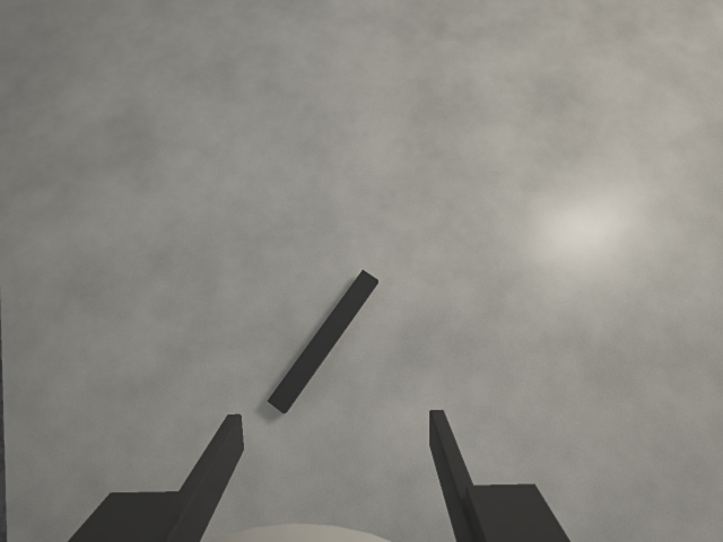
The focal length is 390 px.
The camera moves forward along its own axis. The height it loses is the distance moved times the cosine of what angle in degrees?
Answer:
17
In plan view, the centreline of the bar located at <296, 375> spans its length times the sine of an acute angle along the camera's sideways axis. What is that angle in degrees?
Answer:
37
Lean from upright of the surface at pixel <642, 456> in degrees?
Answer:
90
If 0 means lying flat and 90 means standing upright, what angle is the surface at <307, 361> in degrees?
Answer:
0
